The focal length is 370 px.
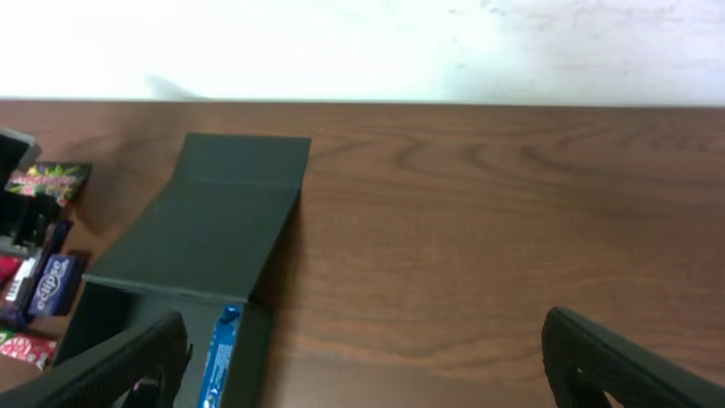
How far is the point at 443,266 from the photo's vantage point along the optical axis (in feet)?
1.428

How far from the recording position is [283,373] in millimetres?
414

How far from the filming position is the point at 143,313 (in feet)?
1.525

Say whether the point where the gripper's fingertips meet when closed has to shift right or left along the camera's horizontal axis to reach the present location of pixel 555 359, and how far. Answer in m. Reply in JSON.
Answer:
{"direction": "right", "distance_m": 0.047}

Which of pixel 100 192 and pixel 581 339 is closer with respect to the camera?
pixel 581 339

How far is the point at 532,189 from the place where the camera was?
456 millimetres

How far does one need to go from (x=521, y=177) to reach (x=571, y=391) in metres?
0.422

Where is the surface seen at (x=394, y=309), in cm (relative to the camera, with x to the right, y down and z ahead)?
(4.1, 12.5, 42.4)

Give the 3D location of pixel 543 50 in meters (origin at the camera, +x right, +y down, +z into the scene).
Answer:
(0.222, -0.182, 0.439)

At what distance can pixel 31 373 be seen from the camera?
17.88 inches

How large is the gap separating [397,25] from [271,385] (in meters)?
0.443

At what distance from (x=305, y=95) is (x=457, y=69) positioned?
23.1 cm

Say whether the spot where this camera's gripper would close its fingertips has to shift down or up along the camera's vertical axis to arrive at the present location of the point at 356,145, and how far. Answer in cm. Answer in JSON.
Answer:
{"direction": "up", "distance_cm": 11.4}

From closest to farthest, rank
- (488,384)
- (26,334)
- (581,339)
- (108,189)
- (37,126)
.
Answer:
(581,339)
(488,384)
(26,334)
(108,189)
(37,126)

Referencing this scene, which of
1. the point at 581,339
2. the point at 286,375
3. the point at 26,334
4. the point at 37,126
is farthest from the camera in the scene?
the point at 37,126

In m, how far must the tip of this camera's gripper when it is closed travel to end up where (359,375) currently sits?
0.345

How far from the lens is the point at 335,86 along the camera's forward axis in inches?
21.48

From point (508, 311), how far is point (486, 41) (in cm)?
31.7

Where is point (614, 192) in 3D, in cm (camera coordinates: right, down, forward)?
(30.9, -1.2, 44.0)

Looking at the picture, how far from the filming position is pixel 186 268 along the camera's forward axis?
407 millimetres

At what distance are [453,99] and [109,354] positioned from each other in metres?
0.529

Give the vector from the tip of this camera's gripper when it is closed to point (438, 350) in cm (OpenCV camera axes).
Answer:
(8.8, 12.8, 30.6)

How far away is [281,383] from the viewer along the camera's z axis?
411mm

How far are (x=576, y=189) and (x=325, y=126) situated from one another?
1.118 feet

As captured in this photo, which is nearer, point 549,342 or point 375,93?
point 549,342

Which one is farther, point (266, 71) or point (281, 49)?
point (266, 71)

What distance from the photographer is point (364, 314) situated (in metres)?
0.427
